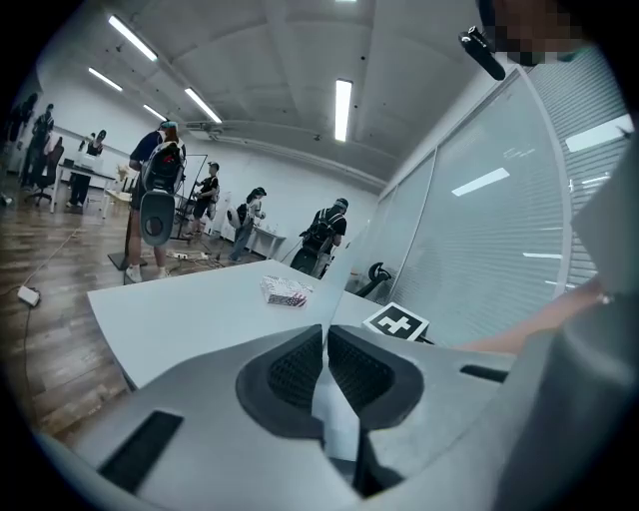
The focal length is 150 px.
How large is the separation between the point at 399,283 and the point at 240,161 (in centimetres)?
491.5

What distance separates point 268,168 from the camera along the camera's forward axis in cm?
363.3

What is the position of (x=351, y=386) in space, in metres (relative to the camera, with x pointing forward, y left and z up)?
(0.074, -0.019, -0.083)

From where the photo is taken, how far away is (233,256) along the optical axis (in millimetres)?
2793

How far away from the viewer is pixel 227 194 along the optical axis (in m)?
3.672

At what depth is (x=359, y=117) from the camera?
2.217 m

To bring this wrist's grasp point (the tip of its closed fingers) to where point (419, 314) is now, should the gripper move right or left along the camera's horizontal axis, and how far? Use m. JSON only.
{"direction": "right", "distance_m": 0.568}

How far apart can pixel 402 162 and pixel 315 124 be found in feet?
6.704

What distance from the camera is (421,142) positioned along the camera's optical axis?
5.328 ft

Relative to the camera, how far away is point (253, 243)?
12.263ft

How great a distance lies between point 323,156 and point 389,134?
5.264ft

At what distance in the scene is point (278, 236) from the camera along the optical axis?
3.421 meters

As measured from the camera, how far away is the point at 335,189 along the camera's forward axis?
11.608ft

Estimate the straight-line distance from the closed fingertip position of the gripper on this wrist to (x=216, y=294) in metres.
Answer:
0.415

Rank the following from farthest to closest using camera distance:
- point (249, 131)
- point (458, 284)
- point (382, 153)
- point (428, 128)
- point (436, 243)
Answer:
1. point (249, 131)
2. point (382, 153)
3. point (428, 128)
4. point (436, 243)
5. point (458, 284)

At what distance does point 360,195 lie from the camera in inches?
137.77

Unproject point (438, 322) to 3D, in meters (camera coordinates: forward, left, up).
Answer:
(0.596, -0.577, -0.347)

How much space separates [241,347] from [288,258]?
364.4cm

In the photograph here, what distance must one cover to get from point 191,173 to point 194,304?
3.179 meters

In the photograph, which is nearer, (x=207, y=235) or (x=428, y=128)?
(x=428, y=128)

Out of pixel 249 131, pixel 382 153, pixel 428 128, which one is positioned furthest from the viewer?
pixel 249 131

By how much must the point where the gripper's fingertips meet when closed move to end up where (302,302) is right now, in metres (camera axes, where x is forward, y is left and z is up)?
(0.433, 0.083, -0.134)

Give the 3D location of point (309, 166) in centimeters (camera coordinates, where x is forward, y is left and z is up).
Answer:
(356.7, 33.6, 224.6)

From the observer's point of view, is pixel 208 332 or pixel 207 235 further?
pixel 207 235

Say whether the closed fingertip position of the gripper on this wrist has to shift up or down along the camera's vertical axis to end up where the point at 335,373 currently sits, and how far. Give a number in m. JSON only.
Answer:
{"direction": "down", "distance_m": 0.034}

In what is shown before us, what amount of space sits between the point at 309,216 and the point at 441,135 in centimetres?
297.8

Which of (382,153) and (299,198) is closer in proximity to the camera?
(382,153)
